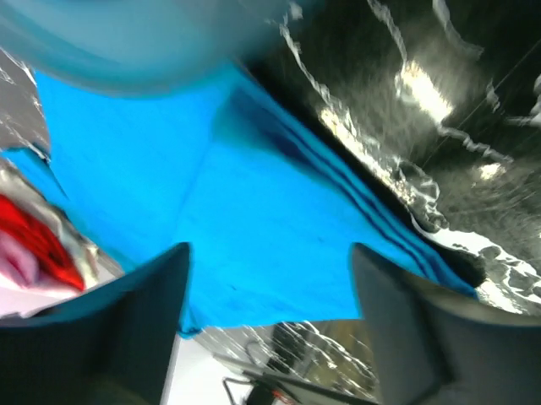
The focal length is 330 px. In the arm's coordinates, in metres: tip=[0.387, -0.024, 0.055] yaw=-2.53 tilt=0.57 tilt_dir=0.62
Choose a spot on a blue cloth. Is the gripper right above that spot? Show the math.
Blue cloth: at (207, 166)
Spot straight below the gripper: (315, 189)
Gap right in the picture ≈ -0.077 m
Gap up in the picture ≈ -0.023 m, ignoring height (the point only appears above the landing spot because of the viewpoint)
Picture right, in the arm's axes = (cos(yaw), sin(yaw)) = (cos(-2.53), sin(-2.53)) = (-0.819, -0.574)
Picture up, in the arm's axes = (-sin(yaw), cos(yaw)) = (0.574, -0.819)
Move = gap right × picture right + gap up × picture up = -0.077 × (-0.819, -0.574) + (-0.023) × (0.574, -0.819) = (0.050, 0.063) m
New position = tip + move = (0.387, -0.024) + (0.050, 0.063) = (0.437, 0.039) m
Distance to move = √(0.050² + 0.063²) = 0.080 m
Lined up (within 0.02 m)? 0.080 ≥ 0.02, so no
